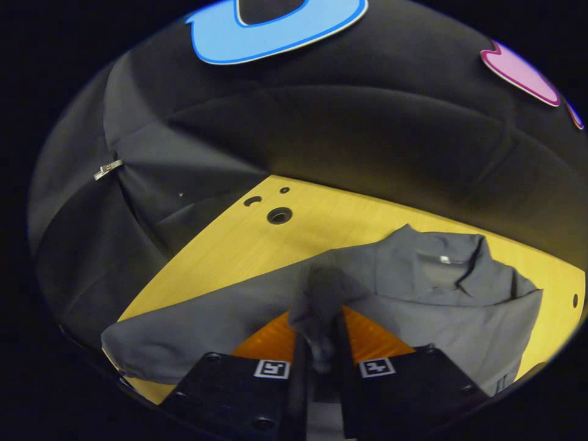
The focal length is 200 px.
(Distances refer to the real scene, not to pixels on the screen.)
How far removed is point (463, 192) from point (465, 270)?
14.2cm

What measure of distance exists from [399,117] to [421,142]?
0.160 feet

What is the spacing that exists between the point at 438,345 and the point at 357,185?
1.143 feet

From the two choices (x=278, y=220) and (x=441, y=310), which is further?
(x=278, y=220)

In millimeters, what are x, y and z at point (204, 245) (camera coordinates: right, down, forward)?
(-180, 56, 361)

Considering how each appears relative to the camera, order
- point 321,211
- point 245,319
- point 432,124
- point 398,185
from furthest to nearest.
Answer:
point 321,211 > point 398,185 > point 245,319 > point 432,124

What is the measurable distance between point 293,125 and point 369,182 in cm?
18.2

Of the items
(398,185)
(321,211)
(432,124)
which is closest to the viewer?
(432,124)

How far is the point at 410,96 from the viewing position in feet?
0.472

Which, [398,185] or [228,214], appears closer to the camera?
[398,185]

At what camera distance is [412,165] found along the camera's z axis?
243 millimetres

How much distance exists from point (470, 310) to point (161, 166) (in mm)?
766

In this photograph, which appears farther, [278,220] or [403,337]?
[278,220]

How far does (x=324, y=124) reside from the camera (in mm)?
253

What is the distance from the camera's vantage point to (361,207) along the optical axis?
1.215 ft

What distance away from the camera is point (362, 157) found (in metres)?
0.286

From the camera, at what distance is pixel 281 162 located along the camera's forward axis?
42.1 centimetres

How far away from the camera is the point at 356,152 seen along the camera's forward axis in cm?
28.2

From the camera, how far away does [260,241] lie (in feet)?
1.145

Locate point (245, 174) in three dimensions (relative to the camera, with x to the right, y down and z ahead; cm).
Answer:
(-13.6, -14.4, 51.9)

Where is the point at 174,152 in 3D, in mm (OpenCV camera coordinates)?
(-336, -213, 441)

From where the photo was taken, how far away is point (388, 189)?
33.1 cm

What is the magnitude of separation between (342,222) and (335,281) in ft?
0.455
